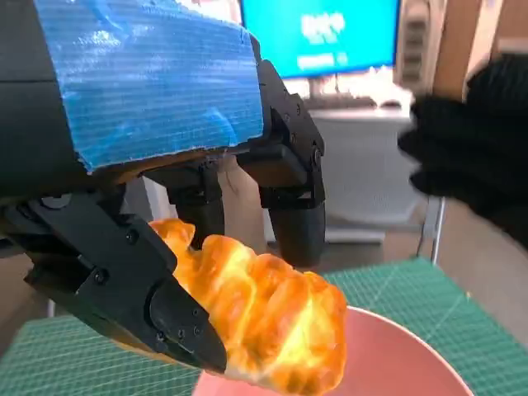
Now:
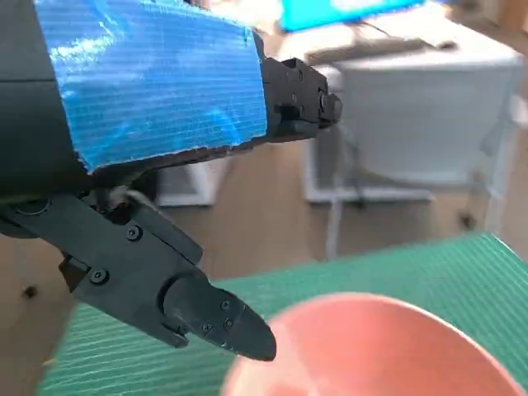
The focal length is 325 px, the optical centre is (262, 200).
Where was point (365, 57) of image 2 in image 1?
[323, 107]
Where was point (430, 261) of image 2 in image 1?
[376, 280]
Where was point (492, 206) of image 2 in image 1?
[436, 247]
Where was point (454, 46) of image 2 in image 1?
[398, 105]
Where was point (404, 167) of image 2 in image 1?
[358, 208]
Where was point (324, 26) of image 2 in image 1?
[287, 79]
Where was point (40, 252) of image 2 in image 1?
out of view
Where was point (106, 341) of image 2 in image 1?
[52, 357]
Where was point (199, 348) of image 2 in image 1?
[153, 361]
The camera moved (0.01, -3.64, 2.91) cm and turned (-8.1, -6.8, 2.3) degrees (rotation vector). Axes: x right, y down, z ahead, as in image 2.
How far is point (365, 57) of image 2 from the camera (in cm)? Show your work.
In image 1: (323, 107)
Lens distortion: small
With the camera's turn undone = (323, 107) rotated by (8.1, 6.8, -2.3) degrees = (363, 48)
Parallax in y = 48 - 57 = -9 px, too small to triangulate
Depth by eye ≈ 99.3 cm
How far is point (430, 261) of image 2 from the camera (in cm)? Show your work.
In image 1: (376, 280)
Lens distortion: small
With the camera's turn undone = (376, 280) rotated by (8.1, 6.8, -2.3) degrees = (420, 230)
Parallax in y = 230 - 261 = -31 px
Pixels from centre = 230 - 200 = 30 px
Depth = (focal length · move down - pixels from centre · move ahead) / parallax = (325 · (-3.64) - 30 · 2.91) / (-31) = (-1183 - 87.3) / (-31) = -1270.3 / (-31) = 41.0 cm
